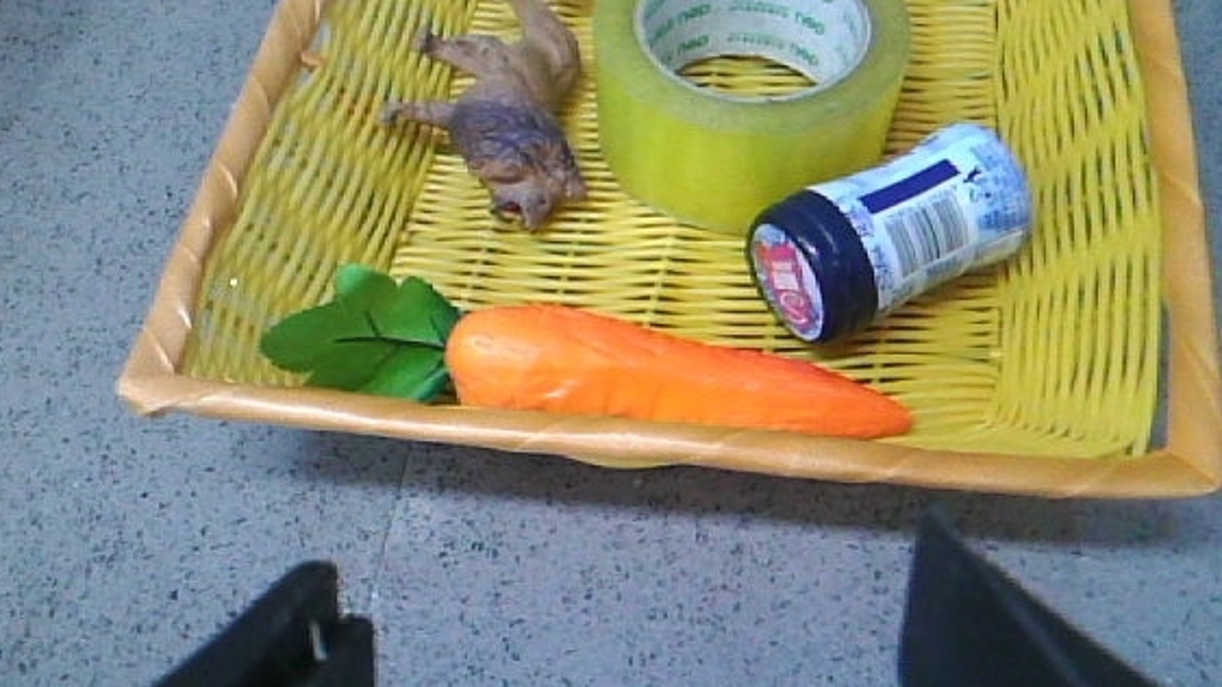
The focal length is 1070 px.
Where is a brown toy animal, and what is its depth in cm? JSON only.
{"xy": [501, 125], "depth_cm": 37.3}
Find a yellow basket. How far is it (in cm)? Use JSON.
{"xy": [1038, 368], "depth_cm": 32.8}
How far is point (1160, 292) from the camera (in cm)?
30.0
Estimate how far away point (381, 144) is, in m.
0.392
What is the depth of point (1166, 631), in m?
0.306
